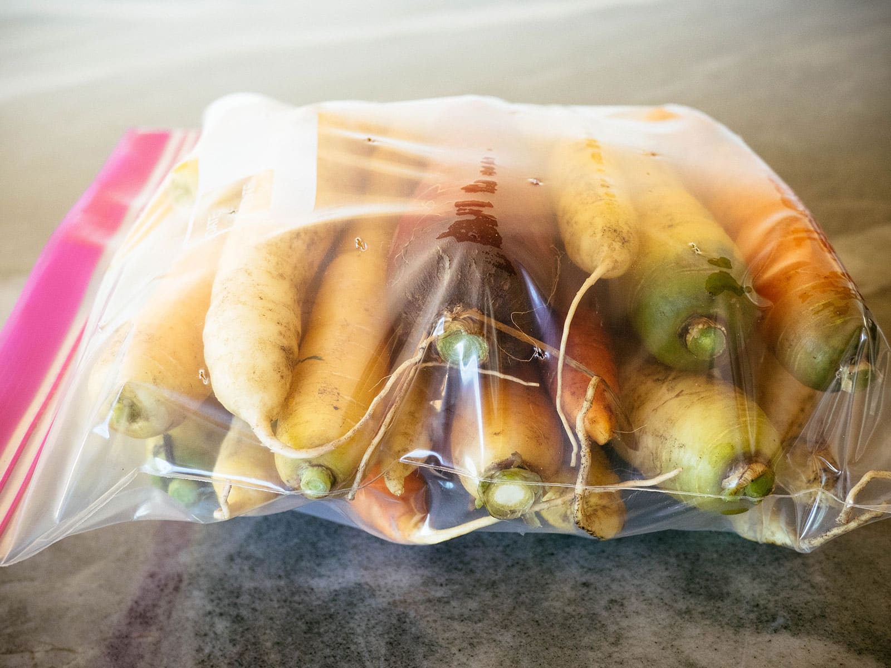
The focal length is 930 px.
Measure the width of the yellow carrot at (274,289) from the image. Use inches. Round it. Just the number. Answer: 1
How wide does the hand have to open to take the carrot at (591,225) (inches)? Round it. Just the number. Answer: 1
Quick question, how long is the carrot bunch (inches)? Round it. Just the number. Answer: 9
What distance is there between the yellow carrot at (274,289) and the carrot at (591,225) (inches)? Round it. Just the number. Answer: 4
